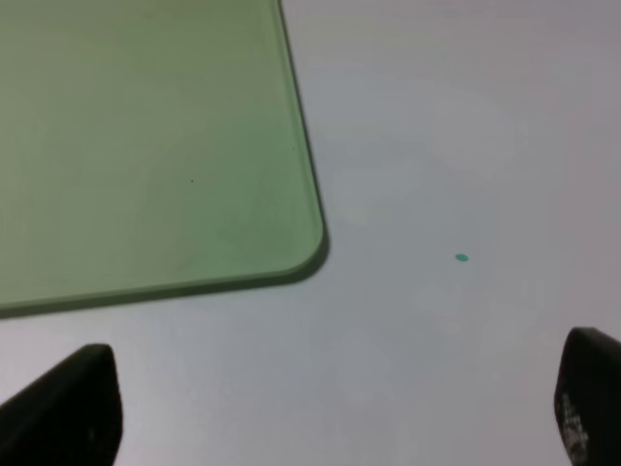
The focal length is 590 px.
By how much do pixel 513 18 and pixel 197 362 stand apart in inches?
15.92

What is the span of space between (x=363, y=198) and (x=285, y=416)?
16.2 cm

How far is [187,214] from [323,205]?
3.72 inches

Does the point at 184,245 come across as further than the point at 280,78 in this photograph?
No

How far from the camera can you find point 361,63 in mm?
492

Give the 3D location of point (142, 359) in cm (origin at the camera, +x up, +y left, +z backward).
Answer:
(-7.8, 10.0, -35.5)

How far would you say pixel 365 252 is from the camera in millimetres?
400

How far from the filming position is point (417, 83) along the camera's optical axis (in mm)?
483

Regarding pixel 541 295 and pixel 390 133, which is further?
pixel 390 133

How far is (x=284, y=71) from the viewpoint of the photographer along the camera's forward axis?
476 mm

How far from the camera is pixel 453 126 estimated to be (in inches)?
18.18

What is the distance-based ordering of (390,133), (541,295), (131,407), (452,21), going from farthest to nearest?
(452,21) > (390,133) > (541,295) > (131,407)

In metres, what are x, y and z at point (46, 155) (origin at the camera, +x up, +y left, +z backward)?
(0.052, 0.187, -0.422)

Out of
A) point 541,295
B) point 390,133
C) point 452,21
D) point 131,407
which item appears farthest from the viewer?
point 452,21

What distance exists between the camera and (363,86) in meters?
0.479

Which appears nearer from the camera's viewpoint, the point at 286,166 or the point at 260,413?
the point at 260,413

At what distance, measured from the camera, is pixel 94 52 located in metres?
0.476

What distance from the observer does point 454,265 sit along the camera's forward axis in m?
0.399

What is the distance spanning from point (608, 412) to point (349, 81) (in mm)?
418

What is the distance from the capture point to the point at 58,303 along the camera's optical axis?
0.368 meters

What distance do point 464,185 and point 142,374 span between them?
25.6 centimetres

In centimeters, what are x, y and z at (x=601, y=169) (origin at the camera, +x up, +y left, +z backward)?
(4.5, -21.9, -44.7)

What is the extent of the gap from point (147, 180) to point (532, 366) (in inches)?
11.07
